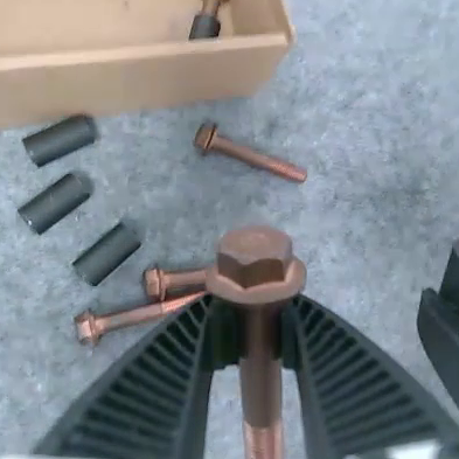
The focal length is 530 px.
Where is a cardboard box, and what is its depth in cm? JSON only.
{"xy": [80, 15], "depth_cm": 32.5}
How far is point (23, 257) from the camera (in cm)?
28.5
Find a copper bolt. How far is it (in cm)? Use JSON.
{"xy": [207, 140], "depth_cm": 32.2}
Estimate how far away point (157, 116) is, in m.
0.329
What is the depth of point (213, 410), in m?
0.300
